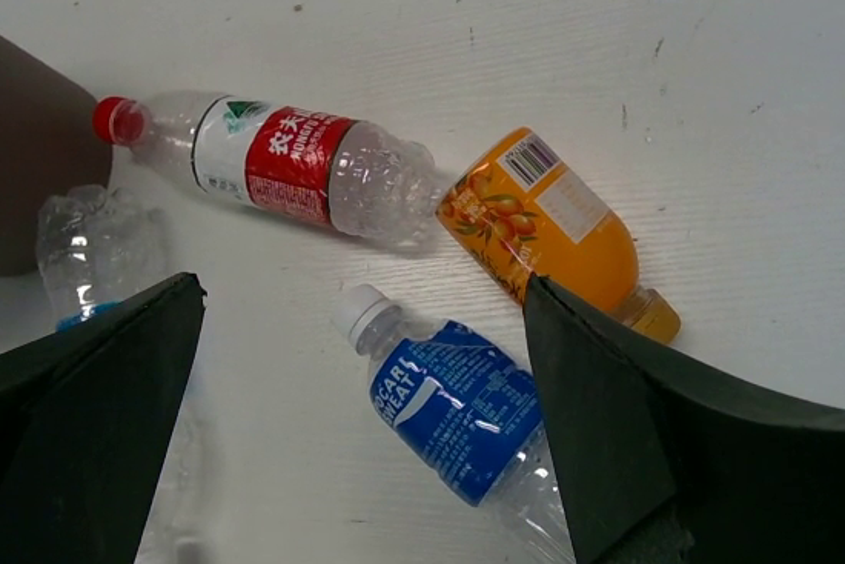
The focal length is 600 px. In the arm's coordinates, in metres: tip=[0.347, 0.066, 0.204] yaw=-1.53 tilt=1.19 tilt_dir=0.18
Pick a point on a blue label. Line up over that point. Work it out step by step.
Blue label: at (450, 392)
Spot straight below the gripper: (478, 340)
Offset right in the image ≈ -0.009 m
Offset up in the image ≈ -0.024 m
Image right, in the arm's axes = (cos(yaw), sin(yaw)) = (cos(-1.53), sin(-1.53)) = (0.041, -0.999)
Image up, in the arm's axes = (-sin(yaw), cos(yaw)) = (0.999, 0.041)
Move = offset right × image right + offset up × image up = -0.009 × (0.041, -0.999) + (-0.024) × (0.999, 0.041) = (-0.024, 0.008) m
Goal = tip + move = (0.347, 0.066) + (-0.024, 0.008) = (0.323, 0.074) m
Distance to move = √((-0.024)² + 0.008²) = 0.025 m
Lined up before moving (within 0.02 m)? 0.025 ≥ 0.02, so no
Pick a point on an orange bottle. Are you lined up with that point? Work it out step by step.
Orange bottle: at (521, 211)
Spot straight below the gripper: (478, 340)
Offset right in the image ≈ 0.028 m
Offset up in the image ≈ 0.052 m
Image right, in the arm's axes = (cos(yaw), sin(yaw)) = (cos(-1.53), sin(-1.53)) = (0.041, -0.999)
Image up, in the arm's axes = (-sin(yaw), cos(yaw)) = (0.999, 0.041)
Move = offset right × image right + offset up × image up = 0.028 × (0.041, -0.999) + 0.052 × (0.999, 0.041) = (0.053, -0.026) m
Goal = tip + move = (0.347, 0.066) + (0.053, -0.026) = (0.400, 0.040) m
Distance to move = √(0.053² + (-0.026)²) = 0.059 m
Lined up (within 0.02 m)? 0.059 ≥ 0.02, so no
